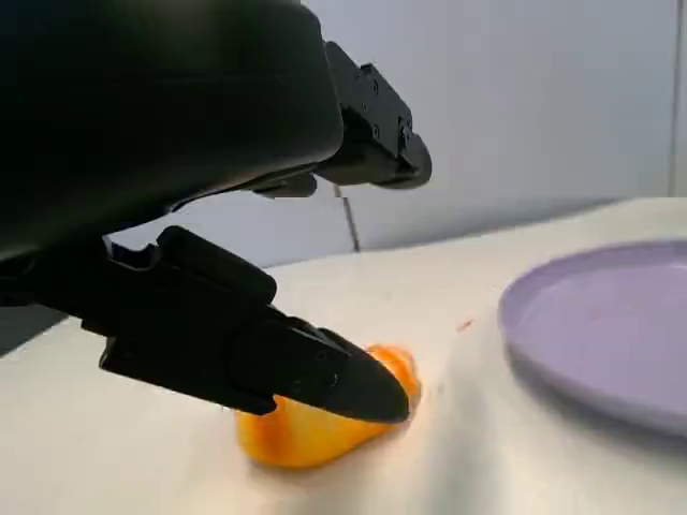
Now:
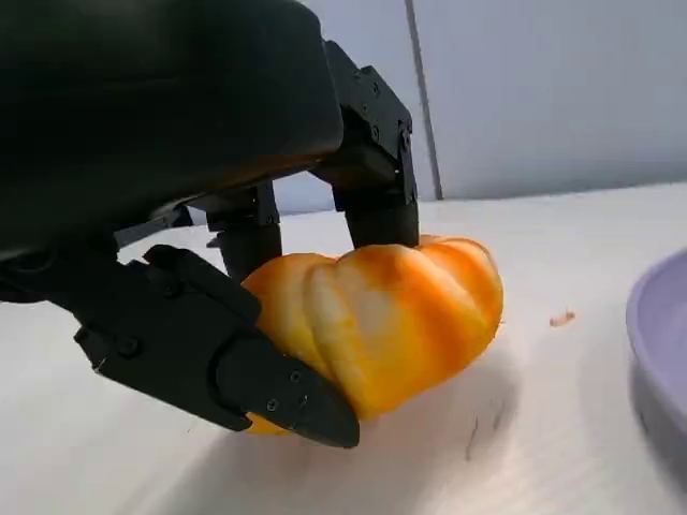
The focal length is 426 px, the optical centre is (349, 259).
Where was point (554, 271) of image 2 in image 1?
[453, 297]
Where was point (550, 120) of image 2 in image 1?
[434, 189]
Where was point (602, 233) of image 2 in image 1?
[479, 267]
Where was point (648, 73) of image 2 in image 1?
[492, 157]
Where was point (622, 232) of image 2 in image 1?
[491, 265]
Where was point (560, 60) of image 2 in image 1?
[436, 148]
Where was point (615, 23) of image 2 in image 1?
[467, 126]
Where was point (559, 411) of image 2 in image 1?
[471, 377]
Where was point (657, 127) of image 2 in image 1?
[503, 191]
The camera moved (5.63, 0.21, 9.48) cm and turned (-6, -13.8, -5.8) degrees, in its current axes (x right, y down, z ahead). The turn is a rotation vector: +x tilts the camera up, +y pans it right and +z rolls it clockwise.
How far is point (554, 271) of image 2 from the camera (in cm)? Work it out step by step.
In image 1: (453, 297)
Lens distortion: small
With the camera's turn undone = (453, 297) rotated by (6, 13.8, 5.8) degrees = (567, 270)
Shift in x = 567 - 554 = 13 px
Pixels from centre = 567 - 349 = 218 px
Depth = (focal length * move right - pixels from centre * move ahead) / shift = (426 * 5.63 - 218 * 9.48) / 13 = (2398.38 - 2066.64) / 13 = 331.74 / 13 = 25.5 cm
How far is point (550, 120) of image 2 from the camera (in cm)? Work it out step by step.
In image 1: (434, 189)
Lens distortion: small
With the camera's turn undone = (434, 189) rotated by (6, 13.8, 5.8) degrees = (562, 150)
Shift in y = 150 - 120 = 30 px
Pixels from centre = 150 - 259 = -109 px
Depth = (focal length * move down - pixels from centre * move ahead) / shift = (426 * 0.21 - (-109) * 9.48) / 30 = (89.46 - (-1033.32)) / 30 = 1122.78 / 30 = 37.4 cm
